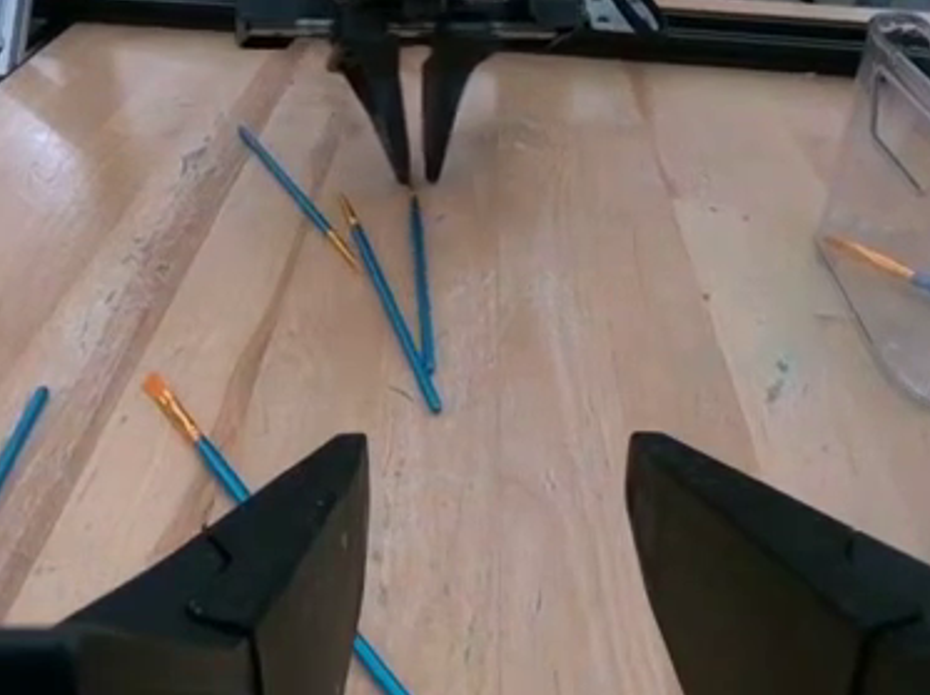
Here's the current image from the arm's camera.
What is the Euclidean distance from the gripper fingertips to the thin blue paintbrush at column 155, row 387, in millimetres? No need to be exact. 224 mm
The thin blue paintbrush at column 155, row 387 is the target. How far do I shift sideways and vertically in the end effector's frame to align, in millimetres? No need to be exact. 111 mm to the left, 72 mm down
